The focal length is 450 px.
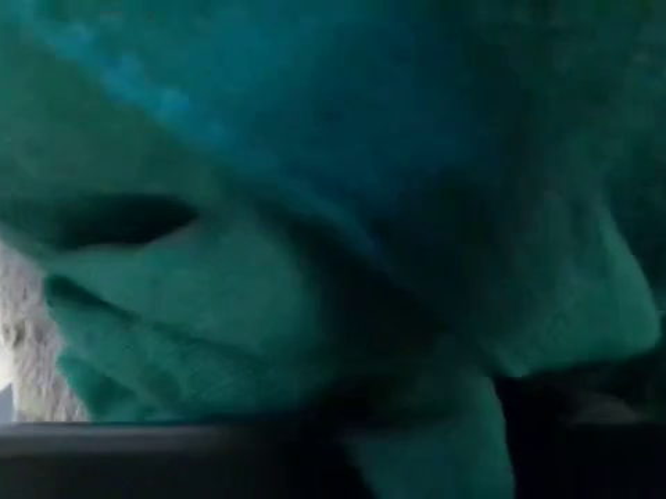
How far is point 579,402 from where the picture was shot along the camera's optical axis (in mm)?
60

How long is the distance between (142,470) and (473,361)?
4.7 cm

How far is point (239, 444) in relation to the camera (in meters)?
0.035

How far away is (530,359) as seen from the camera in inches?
2.54

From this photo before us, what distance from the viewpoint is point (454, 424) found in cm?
6.1

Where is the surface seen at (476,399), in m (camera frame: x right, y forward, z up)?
(0.021, 0.062, -0.022)

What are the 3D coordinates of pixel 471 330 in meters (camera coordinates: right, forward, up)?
(0.021, 0.066, -0.012)

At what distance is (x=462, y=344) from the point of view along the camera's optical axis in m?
0.067

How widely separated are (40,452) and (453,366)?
0.050 metres

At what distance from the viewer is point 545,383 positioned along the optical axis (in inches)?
2.60

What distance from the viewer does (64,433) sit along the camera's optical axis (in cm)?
3.6

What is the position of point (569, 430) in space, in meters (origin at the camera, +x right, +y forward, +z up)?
(0.029, 0.053, -0.023)

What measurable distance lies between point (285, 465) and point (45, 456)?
0.73 inches

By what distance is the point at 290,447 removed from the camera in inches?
1.37

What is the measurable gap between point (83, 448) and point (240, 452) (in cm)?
1.2

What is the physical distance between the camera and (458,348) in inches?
2.62
